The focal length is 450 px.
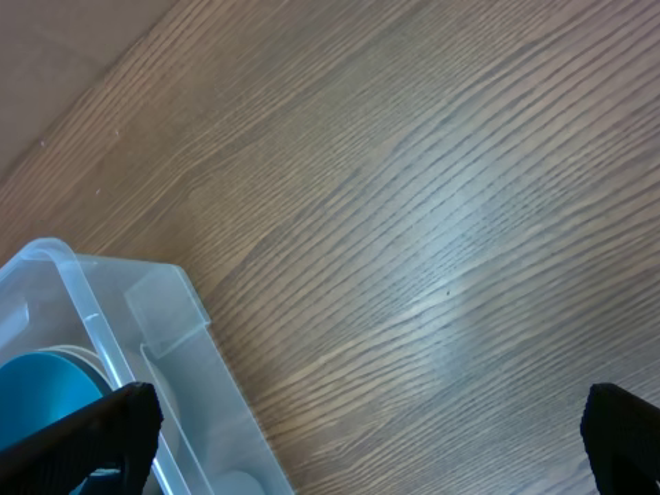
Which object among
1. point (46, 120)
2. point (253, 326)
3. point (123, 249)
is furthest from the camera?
point (46, 120)

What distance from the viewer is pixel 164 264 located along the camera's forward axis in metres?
0.44

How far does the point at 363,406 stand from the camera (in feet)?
1.25

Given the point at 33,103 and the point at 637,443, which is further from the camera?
the point at 33,103

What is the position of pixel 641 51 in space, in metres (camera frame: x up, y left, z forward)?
(0.143, -0.227, 0.305)

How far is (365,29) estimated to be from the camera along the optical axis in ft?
1.26

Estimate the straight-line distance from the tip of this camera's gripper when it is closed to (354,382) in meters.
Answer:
0.30

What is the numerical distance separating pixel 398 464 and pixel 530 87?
322mm

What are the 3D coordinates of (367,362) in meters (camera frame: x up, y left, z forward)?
(-0.098, -0.033, 0.379)

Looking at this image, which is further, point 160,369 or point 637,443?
point 160,369

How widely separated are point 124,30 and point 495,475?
1.756 ft

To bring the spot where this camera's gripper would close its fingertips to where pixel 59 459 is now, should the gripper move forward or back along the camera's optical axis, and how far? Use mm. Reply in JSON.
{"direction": "back", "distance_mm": 23}

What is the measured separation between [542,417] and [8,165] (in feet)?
2.01

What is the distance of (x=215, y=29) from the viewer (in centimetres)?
44.0

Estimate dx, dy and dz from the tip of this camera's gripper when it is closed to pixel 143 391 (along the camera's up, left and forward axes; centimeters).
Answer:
(0.5, 4.6, 0.0)

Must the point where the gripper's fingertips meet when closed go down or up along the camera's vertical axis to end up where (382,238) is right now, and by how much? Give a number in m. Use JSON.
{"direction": "up", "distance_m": 0.042}

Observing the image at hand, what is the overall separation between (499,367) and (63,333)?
36.6cm

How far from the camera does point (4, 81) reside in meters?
0.45

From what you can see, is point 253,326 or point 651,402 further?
point 253,326

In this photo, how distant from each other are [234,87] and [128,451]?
15.56 inches

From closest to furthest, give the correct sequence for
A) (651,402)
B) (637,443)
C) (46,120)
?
(637,443)
(651,402)
(46,120)

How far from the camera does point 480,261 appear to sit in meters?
0.35

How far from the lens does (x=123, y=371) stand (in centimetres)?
30.2

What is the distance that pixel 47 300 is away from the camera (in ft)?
1.24

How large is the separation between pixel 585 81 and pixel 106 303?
0.39 metres

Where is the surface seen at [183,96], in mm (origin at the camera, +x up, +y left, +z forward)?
(149, 144, 452)

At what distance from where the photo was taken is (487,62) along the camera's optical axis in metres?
0.35
